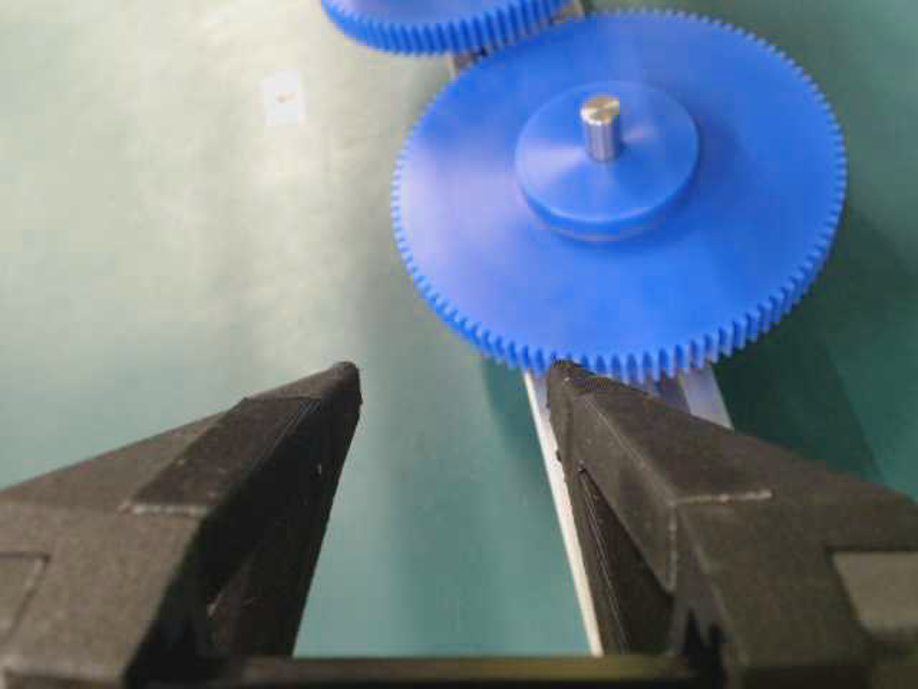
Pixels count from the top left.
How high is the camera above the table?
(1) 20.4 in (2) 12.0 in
2

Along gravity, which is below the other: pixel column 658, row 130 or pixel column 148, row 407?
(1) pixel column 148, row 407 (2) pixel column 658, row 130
1

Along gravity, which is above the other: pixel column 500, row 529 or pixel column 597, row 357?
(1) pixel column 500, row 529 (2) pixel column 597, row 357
2

